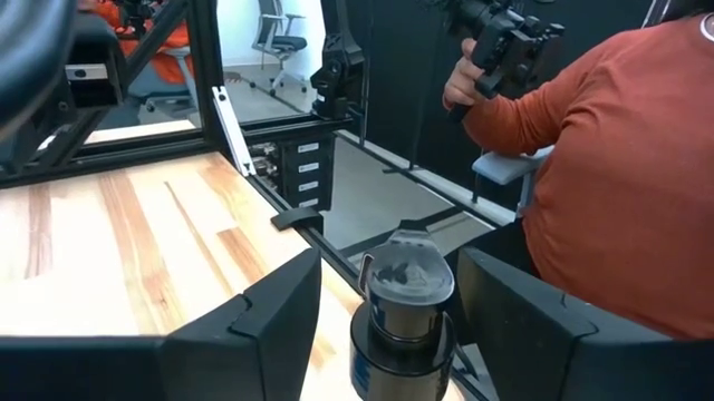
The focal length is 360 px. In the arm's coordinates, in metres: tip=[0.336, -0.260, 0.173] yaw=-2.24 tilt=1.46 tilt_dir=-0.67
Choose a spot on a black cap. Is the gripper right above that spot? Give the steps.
Black cap: pixel (407, 276)
Going straight down, the gripper lands at: (392, 266)
Error right in the image ≈ 0.001 m
Error up in the image ≈ -0.018 m
Image right, in the arm's axes = (cos(yaw), sin(yaw)) = (cos(-2.24), sin(-2.24)) = (-0.620, -0.784)
Image up, in the arm's axes = (-sin(yaw), cos(yaw)) = (0.784, -0.620)
Move = error right × image right + error up × image up = 0.001 × (-0.620, -0.784) + (-0.018) × (0.784, -0.620) = (-0.015, 0.010) m
Target = tip + move = (0.336, -0.260) + (-0.015, 0.010) = (0.321, -0.250) m
Length of the move = √((-0.015)² + 0.010²) = 0.018 m
Lined up (within 0.02 m)? 0.018 < 0.02, so yes
